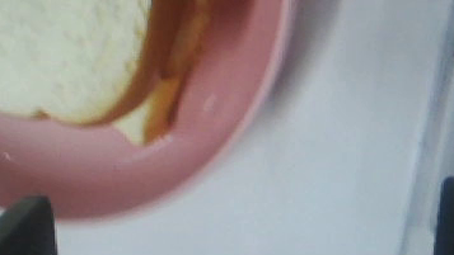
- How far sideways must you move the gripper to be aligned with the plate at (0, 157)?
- 3.9 inches to the left
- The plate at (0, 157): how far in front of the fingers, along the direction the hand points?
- about 5.8 inches
